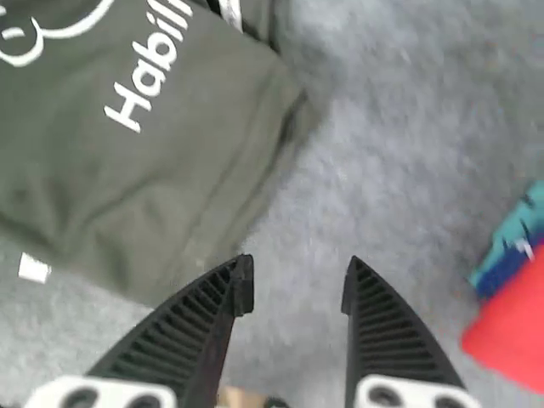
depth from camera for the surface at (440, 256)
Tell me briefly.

About 241mm.

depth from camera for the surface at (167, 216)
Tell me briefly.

About 234mm.

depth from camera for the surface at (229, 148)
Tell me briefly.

About 222mm.

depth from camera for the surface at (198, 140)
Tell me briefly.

About 221mm.

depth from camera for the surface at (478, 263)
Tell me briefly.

About 242mm.

